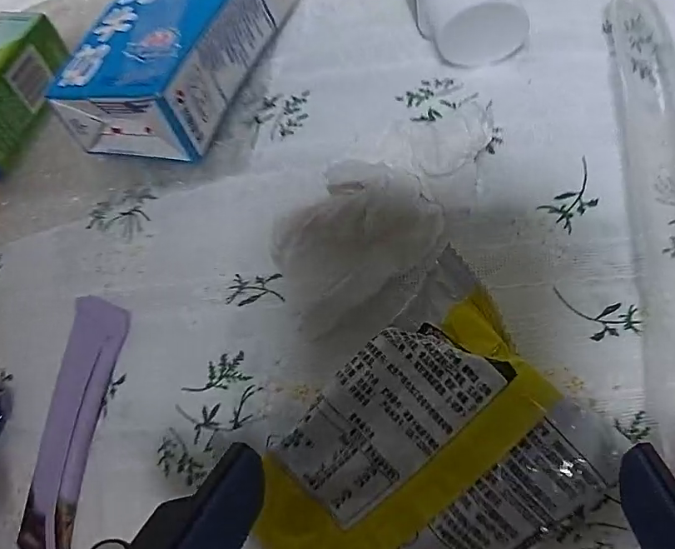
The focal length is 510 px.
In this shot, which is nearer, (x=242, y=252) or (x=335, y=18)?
(x=242, y=252)

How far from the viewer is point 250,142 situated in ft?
0.64

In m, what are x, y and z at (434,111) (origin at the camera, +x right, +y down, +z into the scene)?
(0.035, -0.062, 0.184)

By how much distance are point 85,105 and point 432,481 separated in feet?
0.57

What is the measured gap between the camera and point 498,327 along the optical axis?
14.2cm

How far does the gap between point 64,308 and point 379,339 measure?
0.439ft

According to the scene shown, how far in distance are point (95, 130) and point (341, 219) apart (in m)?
0.11

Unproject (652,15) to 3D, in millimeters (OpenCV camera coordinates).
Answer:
(141, -129, 188)

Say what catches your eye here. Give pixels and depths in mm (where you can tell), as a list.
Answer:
- clear tube (672, 217)
- blue milk carton (176, 58): 159 mm

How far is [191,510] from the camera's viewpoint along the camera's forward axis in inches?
3.44

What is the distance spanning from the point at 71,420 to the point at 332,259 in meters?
0.11

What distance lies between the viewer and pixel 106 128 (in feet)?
0.60

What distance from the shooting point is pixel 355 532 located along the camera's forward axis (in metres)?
0.13

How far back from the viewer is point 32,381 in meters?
0.18

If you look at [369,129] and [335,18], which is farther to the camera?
[335,18]

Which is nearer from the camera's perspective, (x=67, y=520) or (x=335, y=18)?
(x=67, y=520)

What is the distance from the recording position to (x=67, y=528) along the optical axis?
15.3 centimetres

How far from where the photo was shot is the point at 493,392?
0.12 meters
